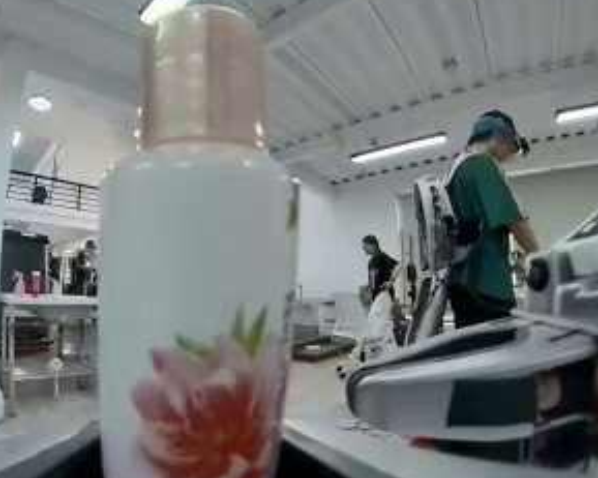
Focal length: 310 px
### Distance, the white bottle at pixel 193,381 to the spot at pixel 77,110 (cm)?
~788.8 cm

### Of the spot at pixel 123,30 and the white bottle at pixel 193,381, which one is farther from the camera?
the spot at pixel 123,30

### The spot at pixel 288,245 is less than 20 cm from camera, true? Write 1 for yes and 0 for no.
1

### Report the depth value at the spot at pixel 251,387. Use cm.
~5.9 cm

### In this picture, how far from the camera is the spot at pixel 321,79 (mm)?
~3115 mm

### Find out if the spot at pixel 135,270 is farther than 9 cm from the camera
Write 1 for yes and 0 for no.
0

